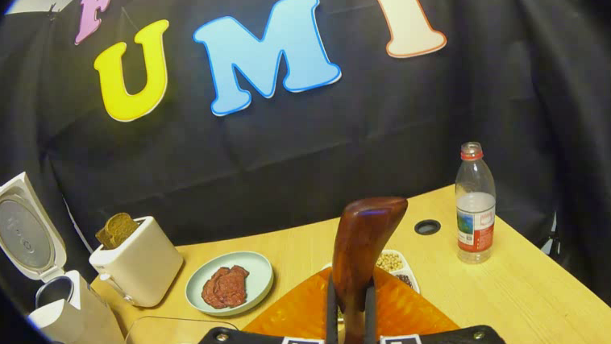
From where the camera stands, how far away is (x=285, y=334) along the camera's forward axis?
79 mm

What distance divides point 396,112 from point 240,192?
18.28 inches

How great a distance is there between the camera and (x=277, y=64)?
1.883ft

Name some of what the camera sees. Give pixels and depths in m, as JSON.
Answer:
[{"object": "wooden spoon", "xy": [358, 267], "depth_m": 0.103}]

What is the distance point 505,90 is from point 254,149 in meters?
0.653

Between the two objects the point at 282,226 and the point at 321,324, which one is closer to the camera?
the point at 321,324

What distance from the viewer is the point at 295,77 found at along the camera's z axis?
580 mm

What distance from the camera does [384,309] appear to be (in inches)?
3.60

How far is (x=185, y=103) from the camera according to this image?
2.047 ft

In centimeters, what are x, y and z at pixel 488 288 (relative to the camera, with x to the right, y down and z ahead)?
(24.5, 19.3, 26.0)

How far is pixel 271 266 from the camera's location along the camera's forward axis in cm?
47.3

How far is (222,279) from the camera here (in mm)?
467

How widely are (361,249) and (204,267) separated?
54.4 centimetres

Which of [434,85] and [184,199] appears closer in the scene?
[434,85]

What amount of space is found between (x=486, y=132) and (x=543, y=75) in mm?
237

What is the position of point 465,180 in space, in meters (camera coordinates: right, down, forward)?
(0.204, 0.016, 0.287)

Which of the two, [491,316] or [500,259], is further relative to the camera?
[500,259]

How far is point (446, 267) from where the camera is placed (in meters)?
0.341
